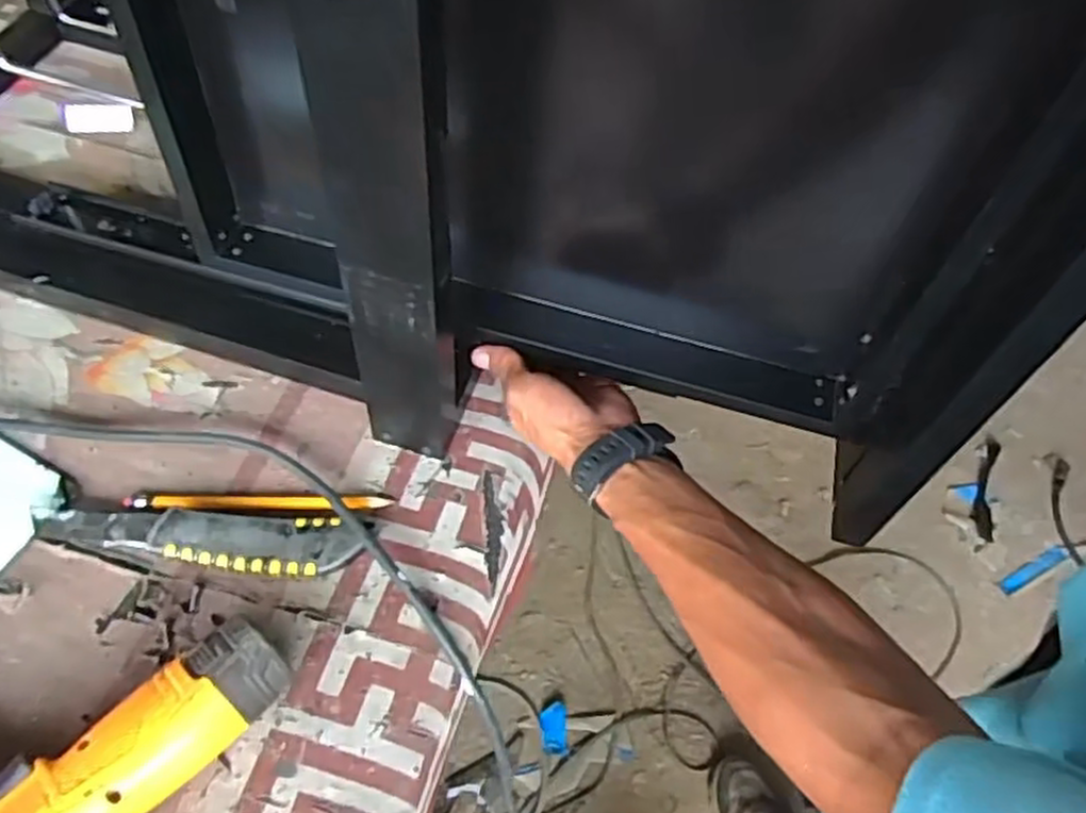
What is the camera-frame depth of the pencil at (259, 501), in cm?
49.4
